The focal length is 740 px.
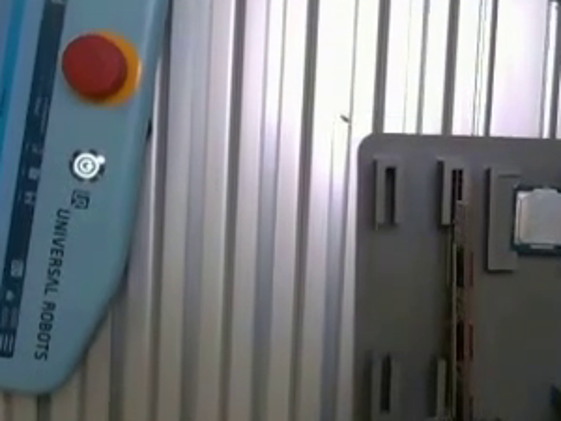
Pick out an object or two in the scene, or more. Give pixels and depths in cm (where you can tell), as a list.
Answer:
- ram [460,307]
- grey parts tray [408,289]: 41.4 cm
- small square silver chip [543,219]: 39.5 cm

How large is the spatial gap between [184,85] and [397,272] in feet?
0.52

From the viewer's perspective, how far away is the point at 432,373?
0.41 meters

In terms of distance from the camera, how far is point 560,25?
410 mm

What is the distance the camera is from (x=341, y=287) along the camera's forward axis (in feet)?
1.39

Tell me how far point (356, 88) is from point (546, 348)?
0.19 meters

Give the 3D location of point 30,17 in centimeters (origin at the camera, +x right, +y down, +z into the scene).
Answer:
(-12.3, -9.6, 40.1)

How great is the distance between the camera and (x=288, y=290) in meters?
0.43

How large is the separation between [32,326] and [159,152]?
113mm

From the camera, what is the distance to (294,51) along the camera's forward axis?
0.42 meters

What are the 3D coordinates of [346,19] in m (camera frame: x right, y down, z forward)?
(0.038, -0.107, 0.420)

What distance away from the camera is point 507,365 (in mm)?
411

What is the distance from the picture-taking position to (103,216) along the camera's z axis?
1.311 feet

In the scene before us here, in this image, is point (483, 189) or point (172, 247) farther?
point (172, 247)

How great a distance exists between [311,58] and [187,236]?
0.399 ft

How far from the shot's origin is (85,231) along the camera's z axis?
0.40m
